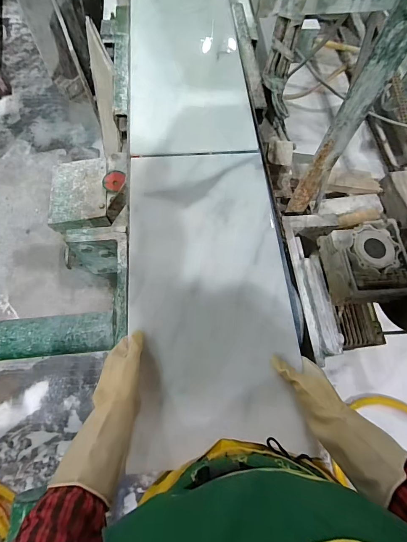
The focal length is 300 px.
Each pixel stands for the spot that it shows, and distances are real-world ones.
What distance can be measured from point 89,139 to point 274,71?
45.11 inches

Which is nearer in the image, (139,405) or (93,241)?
(139,405)

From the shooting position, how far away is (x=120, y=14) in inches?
34.25

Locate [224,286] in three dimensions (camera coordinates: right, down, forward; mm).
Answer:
(40, 28, 589)

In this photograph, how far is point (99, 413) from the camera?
17.04 inches

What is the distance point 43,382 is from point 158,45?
1246mm

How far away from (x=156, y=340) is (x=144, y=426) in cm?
13.3

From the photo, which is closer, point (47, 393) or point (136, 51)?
point (136, 51)

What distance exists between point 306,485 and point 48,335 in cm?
56.2

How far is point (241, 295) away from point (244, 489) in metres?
0.332

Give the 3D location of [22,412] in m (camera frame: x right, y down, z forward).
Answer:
(-0.684, 0.532, 1.167)

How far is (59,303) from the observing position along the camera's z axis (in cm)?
129.2

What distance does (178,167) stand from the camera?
673 millimetres

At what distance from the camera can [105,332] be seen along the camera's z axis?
661 mm

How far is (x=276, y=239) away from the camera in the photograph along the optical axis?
24.78 inches

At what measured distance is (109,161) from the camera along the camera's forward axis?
1098 mm

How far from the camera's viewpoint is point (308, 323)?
63.0 cm

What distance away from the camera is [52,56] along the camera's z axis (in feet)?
4.974

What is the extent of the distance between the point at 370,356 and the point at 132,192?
4.101ft

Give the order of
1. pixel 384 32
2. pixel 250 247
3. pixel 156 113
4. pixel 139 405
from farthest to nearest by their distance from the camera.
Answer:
pixel 156 113, pixel 250 247, pixel 139 405, pixel 384 32

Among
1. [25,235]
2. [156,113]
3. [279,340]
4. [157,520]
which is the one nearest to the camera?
[157,520]

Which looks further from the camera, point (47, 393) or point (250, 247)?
point (47, 393)

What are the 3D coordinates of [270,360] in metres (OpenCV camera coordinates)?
(0.115, 0.152, 0.544)
